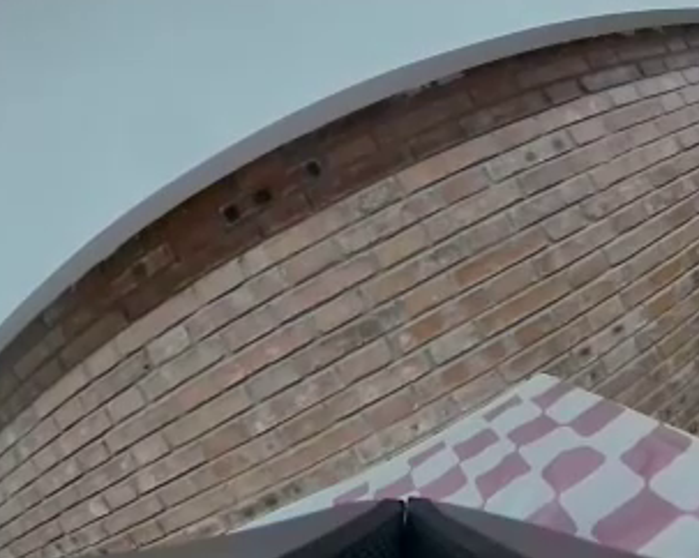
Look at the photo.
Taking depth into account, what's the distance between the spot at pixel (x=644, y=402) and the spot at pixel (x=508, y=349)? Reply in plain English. Taking depth into account, the spot at pixel (x=644, y=402) and the spot at pixel (x=508, y=349) are 0.425 metres apart.
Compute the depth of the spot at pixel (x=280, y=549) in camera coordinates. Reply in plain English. The picture puts the spot at pixel (x=280, y=549) at a depth of 0.068 metres.
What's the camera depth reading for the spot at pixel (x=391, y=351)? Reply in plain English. The camera sees the spot at pixel (x=391, y=351) at a depth of 0.696 metres.
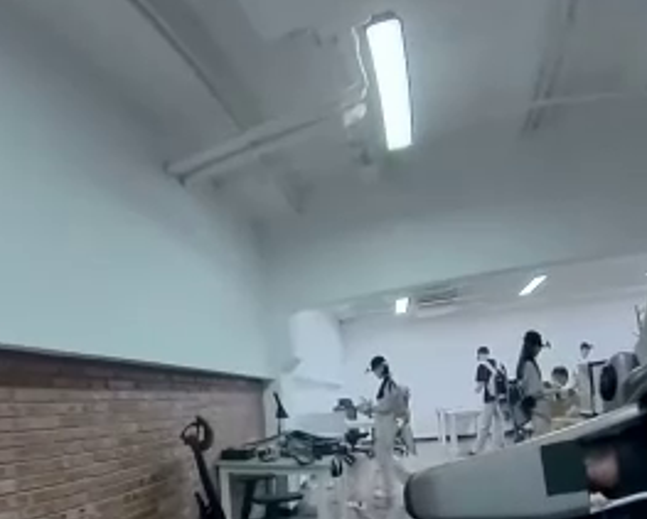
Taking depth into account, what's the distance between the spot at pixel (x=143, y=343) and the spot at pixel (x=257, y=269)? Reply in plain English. Taking depth into account, the spot at pixel (x=143, y=343) and the spot at pixel (x=257, y=269) are 2.139 metres apart.
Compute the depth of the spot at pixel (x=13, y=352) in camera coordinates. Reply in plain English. The picture puts the spot at pixel (x=13, y=352) at a depth of 0.994 metres.
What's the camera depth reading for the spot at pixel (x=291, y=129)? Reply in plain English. The camera sees the spot at pixel (x=291, y=129) at a depth of 2.455 metres.
